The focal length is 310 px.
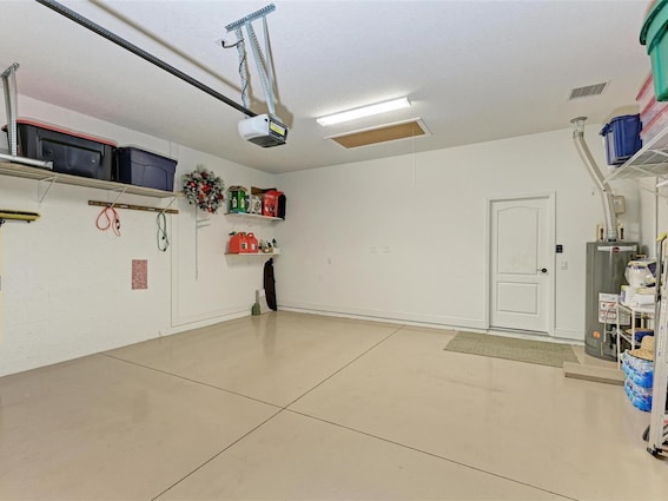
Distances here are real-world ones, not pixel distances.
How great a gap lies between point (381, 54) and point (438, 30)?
0.48 metres

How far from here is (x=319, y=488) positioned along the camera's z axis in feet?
5.51

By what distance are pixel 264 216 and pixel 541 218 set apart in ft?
15.1

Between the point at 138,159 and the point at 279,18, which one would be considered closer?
the point at 279,18

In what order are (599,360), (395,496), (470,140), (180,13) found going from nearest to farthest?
1. (395,496)
2. (180,13)
3. (599,360)
4. (470,140)

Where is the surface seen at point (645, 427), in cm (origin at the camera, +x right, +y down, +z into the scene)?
(226, 128, 220)

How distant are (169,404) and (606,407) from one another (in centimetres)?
360

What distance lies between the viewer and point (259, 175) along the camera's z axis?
6360mm

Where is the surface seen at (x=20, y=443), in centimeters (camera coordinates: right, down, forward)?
(-208, 128, 211)

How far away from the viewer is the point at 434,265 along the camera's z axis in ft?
16.7

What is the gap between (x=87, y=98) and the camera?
3.35 meters

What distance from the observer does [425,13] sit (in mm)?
2060

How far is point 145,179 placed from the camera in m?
3.95

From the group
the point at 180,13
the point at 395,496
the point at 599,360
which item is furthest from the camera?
the point at 599,360

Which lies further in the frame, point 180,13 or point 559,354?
point 559,354

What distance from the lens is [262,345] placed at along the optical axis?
419 centimetres

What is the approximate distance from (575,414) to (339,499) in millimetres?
2031

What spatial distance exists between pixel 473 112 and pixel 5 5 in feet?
13.4

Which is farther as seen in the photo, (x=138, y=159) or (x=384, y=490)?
(x=138, y=159)

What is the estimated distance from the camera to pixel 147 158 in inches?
157

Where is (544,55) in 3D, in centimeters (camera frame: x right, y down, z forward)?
(173, -160, 250)

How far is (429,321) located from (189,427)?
3878mm

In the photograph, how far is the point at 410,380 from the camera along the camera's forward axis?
3080 millimetres
